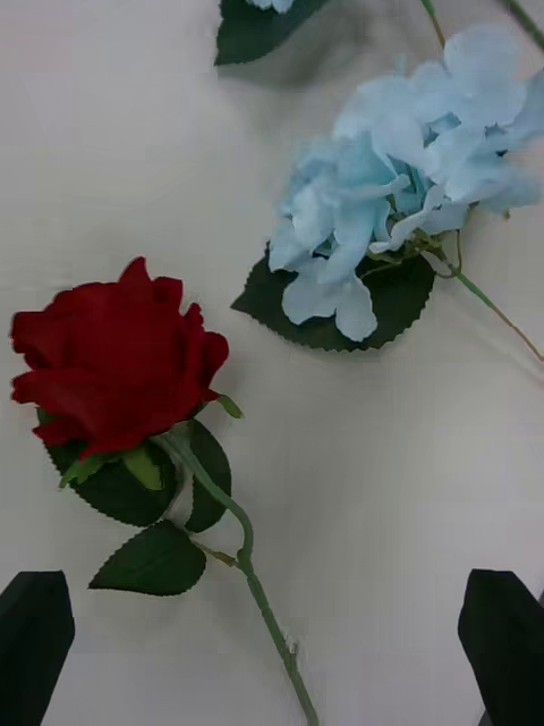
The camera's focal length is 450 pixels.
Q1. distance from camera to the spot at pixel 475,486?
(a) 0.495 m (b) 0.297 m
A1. b

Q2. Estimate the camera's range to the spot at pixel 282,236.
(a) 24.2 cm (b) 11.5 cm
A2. a

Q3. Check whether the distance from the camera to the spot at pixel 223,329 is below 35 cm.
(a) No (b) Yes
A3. b

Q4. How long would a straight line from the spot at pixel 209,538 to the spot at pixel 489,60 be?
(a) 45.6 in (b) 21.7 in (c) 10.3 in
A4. c

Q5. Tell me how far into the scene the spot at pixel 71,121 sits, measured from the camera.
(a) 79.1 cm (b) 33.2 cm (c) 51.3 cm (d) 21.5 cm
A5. d

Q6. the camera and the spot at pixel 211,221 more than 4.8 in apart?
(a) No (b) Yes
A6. b

